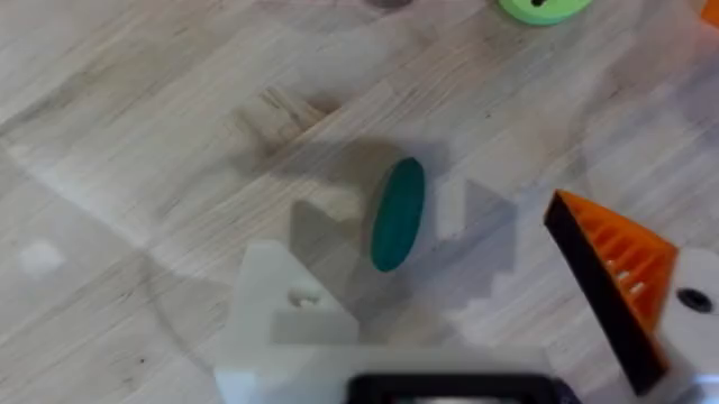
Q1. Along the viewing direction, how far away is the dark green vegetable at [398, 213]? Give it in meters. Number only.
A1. 0.310

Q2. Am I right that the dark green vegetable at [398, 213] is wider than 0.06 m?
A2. No

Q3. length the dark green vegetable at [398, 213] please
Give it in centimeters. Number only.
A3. 9.2

